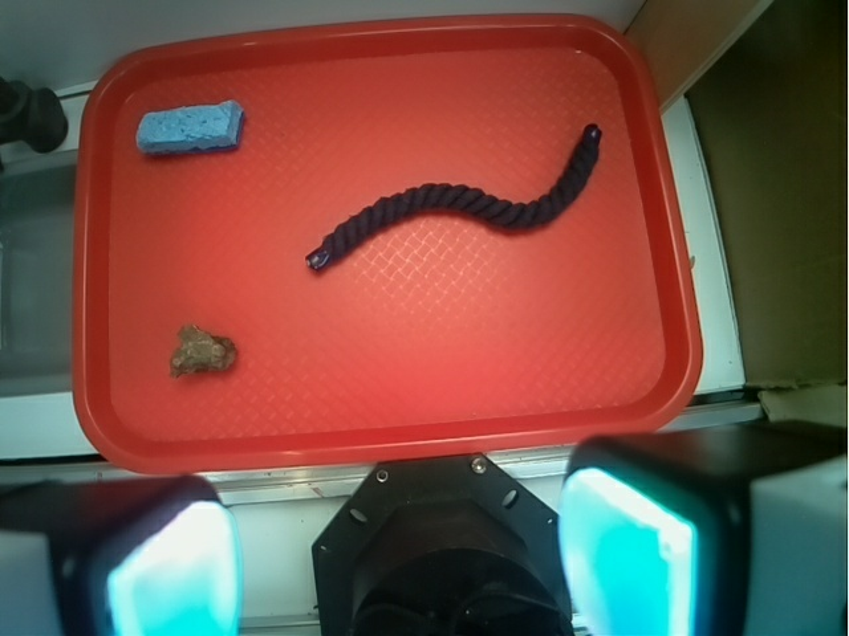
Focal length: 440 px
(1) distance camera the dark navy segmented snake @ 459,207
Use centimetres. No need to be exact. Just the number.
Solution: 28
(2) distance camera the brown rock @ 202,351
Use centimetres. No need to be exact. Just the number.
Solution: 26
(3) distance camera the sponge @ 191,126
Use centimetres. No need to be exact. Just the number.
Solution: 29
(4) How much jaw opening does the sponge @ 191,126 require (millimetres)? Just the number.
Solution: 33
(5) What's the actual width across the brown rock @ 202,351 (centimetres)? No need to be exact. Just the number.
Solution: 4
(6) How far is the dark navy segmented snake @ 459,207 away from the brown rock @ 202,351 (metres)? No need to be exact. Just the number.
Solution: 0.18
